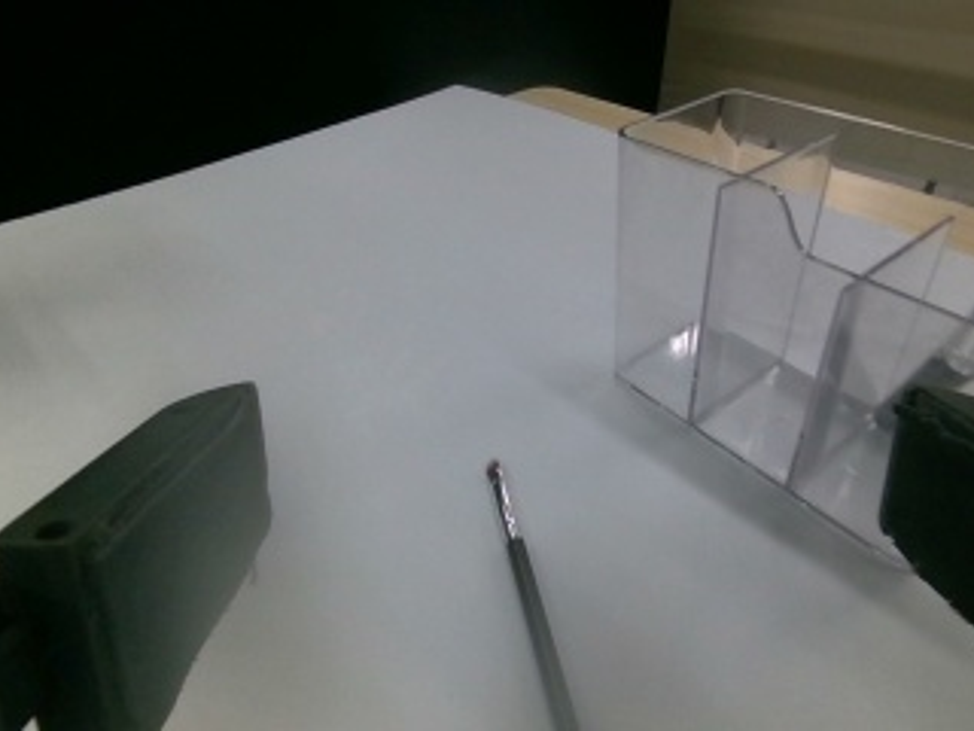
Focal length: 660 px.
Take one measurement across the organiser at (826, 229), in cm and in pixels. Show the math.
Physical size ≈ 11.8 cm
Edge pixels: (807, 500), (898, 128)
Size in pixels = √((898 - 807)² + (500 - 128)²) = 383 px
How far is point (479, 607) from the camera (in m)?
0.195
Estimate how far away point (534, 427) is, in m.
0.251
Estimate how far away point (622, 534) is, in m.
0.211
